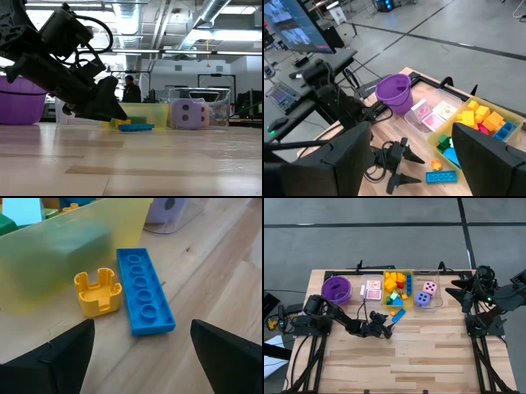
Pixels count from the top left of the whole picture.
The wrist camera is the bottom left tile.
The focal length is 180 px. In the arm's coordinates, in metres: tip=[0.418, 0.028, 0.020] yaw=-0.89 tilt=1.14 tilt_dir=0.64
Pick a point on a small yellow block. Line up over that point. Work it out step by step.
Small yellow block: pixel (97, 293)
Spot straight below the gripper: (139, 349)
Gap right in the image ≈ -0.035 m
Gap up in the image ≈ 0.044 m
Image right, in the arm's axes = (cos(yaw), sin(yaw)) = (cos(-0.89), sin(-0.89)) = (0.629, -0.777)
Image up, in the arm's axes = (-sin(yaw), cos(yaw)) = (0.777, 0.629)
Move = gap right × image right + gap up × image up = -0.035 × (0.629, -0.777) + 0.044 × (0.777, 0.629) = (0.012, 0.055) m
Target = tip + move = (0.418, 0.028) + (0.012, 0.055) = (0.430, 0.083) m
Length of the move = √(0.012² + 0.055²) = 0.056 m
Lined up before the move (within 0.02 m)? 0.056 ≥ 0.02, so no
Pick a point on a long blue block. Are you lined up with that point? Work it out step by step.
Long blue block: pixel (145, 300)
Spot straight below the gripper: (139, 349)
Gap right in the image ≈ 0.004 m
Gap up in the image ≈ 0.039 m
Image right, in the arm's axes = (cos(yaw), sin(yaw)) = (cos(-0.89), sin(-0.89)) = (0.629, -0.777)
Image up, in the arm's axes = (-sin(yaw), cos(yaw)) = (0.777, 0.629)
Move = gap right × image right + gap up × image up = 0.004 × (0.629, -0.777) + 0.039 × (0.777, 0.629) = (0.033, 0.021) m
Target = tip + move = (0.418, 0.028) + (0.033, 0.021) = (0.451, 0.049) m
Length of the move = √(0.033² + 0.021²) = 0.039 m
Lined up (within 0.02 m)? 0.039 ≥ 0.02, so no
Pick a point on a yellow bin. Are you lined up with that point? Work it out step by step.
Yellow bin: pixel (51, 258)
Spot straight below the gripper: (139, 349)
Gap right in the image ≈ -0.067 m
Gap up in the image ≈ 0.046 m
Image right, in the arm's axes = (cos(yaw), sin(yaw)) = (cos(-0.89), sin(-0.89)) = (0.629, -0.777)
Image up, in the arm's axes = (-sin(yaw), cos(yaw)) = (0.777, 0.629)
Move = gap right × image right + gap up × image up = -0.067 × (0.629, -0.777) + 0.046 × (0.777, 0.629) = (-0.006, 0.081) m
Target = tip + move = (0.418, 0.028) + (-0.006, 0.081) = (0.412, 0.109) m
Length of the move = √((-0.006)² + 0.081²) = 0.081 m
Lined up (within 0.02 m)? 0.081 ≥ 0.02, so no
